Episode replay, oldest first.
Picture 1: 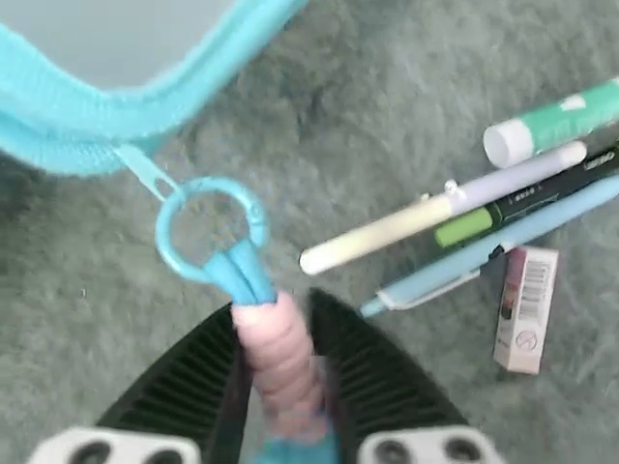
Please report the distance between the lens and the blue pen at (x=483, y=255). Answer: 0.203 metres
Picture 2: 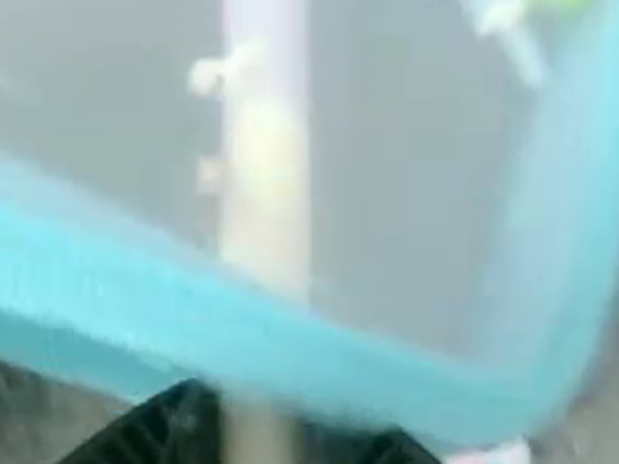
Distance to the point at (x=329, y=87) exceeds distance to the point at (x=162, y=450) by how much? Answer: 0.093 metres
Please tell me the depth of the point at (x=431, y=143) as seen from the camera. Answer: 0.198 metres
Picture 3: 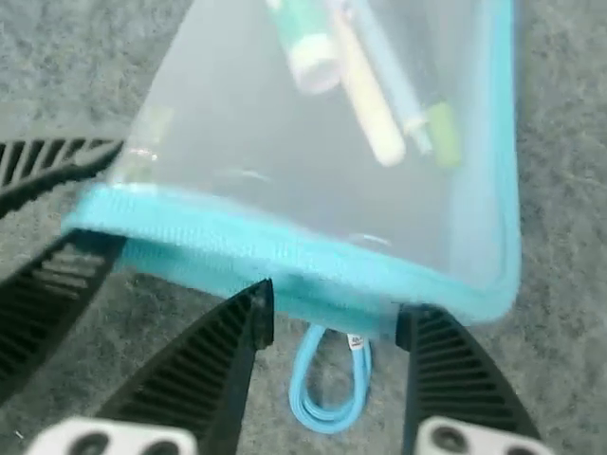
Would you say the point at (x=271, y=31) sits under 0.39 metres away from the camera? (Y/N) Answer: Y
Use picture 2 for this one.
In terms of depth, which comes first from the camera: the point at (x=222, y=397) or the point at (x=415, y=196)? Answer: The point at (x=222, y=397)
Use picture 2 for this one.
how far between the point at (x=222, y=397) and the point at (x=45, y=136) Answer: 0.101 metres
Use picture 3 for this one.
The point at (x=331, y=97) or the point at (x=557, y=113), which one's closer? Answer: The point at (x=331, y=97)
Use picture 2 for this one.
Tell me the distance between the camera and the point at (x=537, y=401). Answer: 0.138 metres
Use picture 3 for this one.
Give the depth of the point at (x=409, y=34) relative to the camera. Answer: 0.195 metres
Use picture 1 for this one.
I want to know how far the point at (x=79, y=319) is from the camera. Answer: 0.195 metres
